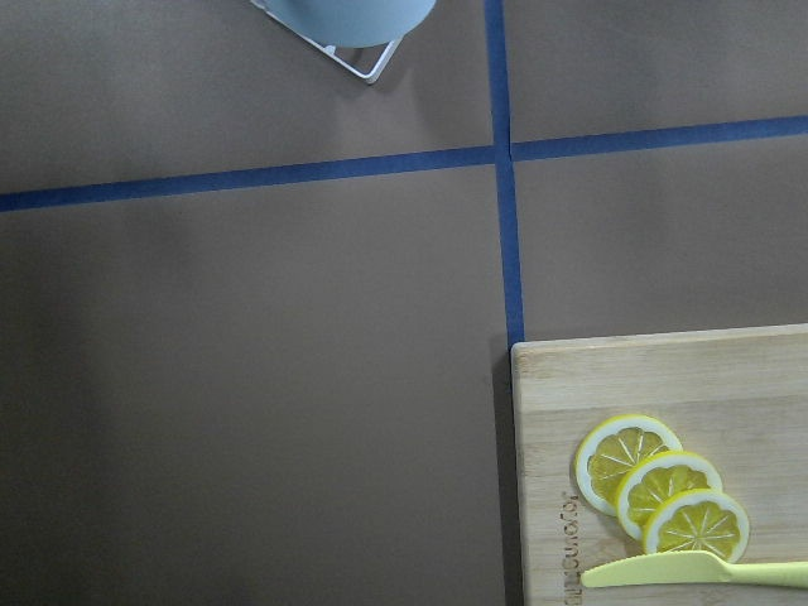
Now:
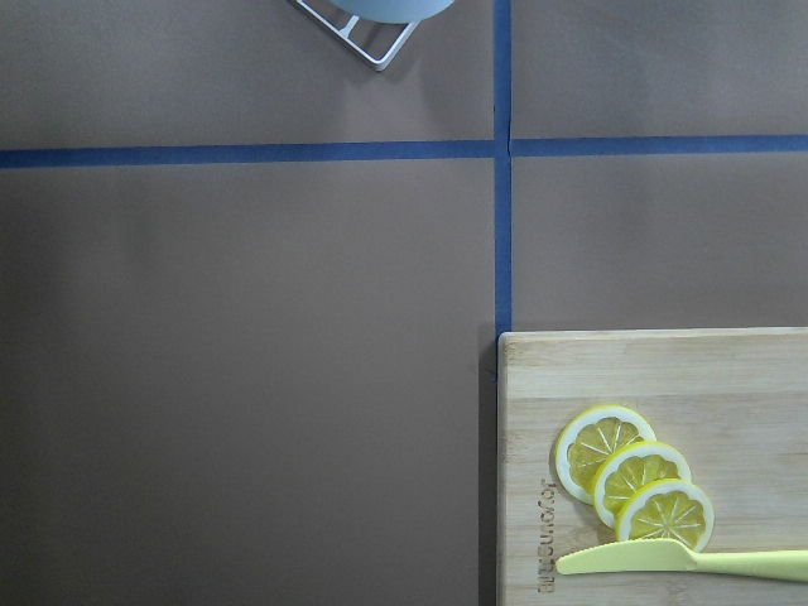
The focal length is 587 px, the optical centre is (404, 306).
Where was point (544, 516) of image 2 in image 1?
[568, 529]
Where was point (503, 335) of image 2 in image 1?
[514, 346]
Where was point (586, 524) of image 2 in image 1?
[612, 536]
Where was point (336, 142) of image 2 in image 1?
[332, 160]
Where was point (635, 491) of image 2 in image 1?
[662, 503]
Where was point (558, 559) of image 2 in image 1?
[584, 573]
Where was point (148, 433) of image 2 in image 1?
[171, 458]
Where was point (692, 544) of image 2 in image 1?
[726, 555]
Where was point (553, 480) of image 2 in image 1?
[575, 492]
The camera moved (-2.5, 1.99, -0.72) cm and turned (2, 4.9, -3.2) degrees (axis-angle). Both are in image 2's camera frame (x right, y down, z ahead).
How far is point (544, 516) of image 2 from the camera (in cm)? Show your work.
Match in image 1: (568, 529)
Lens distortion: small
Without the rotation = (568, 529) rotated by (-2, -4.9, 3.2) degrees = (504, 556)
Parallax in x = 504 − 544 = -40 px
Pixels from centre = 504 − 404 = 100 px
Depth = (focal length × move right − pixels from centre × move ahead) ÷ parallax = (587 × (-2.5) − 100 × (-0.72)) ÷ (-40) = (-1467.5 − (-72)) ÷ (-40) = -1395.5 ÷ (-40) = 34.9 cm
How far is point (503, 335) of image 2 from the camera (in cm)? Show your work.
Match in image 1: (514, 346)
Lens distortion: small
Without the rotation = (514, 346) rotated by (-2, -4.9, 3.2) degrees = (460, 371)
Parallax in x = 460 − 503 = -43 px
Pixels from centre = 460 − 404 = 56 px
Depth = (focal length × move right − pixels from centre × move ahead) ÷ parallax = (587 × (-2.5) − 56 × (-0.72)) ÷ (-43) = (-1467.5 − (-40.32)) ÷ (-43) = -1427.18 ÷ (-43) = 33.2 cm
